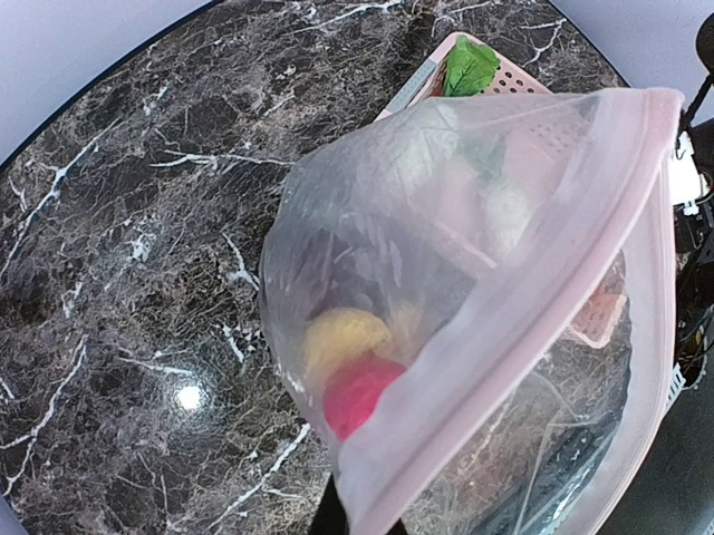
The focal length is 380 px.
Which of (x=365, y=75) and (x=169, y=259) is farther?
(x=365, y=75)

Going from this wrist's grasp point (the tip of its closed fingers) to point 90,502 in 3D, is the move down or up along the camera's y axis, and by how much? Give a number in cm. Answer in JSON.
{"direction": "down", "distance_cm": 21.6}

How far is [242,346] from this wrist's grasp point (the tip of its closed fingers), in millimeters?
288

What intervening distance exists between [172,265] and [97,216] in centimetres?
11.6

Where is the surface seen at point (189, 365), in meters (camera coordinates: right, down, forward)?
(-0.158, 0.096, 0.352)

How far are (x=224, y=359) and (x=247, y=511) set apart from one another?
0.16 metres

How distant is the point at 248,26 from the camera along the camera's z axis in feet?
1.36

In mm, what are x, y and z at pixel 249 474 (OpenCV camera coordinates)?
(-99, 207, 340)

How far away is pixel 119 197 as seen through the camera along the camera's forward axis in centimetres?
37.1

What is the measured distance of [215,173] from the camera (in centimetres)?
38.2

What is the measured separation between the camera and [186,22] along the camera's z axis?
16.18 inches

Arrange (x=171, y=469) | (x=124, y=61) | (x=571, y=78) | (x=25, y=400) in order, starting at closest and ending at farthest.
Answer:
(x=171, y=469)
(x=25, y=400)
(x=124, y=61)
(x=571, y=78)

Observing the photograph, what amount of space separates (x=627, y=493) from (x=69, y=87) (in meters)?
0.94

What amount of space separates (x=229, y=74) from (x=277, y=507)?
1.595 feet

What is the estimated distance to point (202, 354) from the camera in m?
0.35

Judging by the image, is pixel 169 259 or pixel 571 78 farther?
pixel 571 78

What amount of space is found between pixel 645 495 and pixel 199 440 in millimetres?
591

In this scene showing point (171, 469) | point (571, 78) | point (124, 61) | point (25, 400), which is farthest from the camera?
point (571, 78)

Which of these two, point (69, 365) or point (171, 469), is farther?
point (69, 365)

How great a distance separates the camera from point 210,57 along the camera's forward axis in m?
0.40

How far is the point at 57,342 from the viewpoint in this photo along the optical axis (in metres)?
0.34

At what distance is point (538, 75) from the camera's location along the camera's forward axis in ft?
1.44

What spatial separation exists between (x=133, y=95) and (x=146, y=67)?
0.144ft

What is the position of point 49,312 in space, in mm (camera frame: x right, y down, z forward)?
(-342, 50, 346)

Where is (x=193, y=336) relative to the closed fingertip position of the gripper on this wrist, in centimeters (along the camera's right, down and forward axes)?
(-15.5, 1.2, 26.5)

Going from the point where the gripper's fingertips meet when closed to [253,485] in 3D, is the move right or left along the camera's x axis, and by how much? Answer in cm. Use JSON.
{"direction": "left", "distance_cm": 9.7}

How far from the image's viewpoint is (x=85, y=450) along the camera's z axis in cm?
32.7
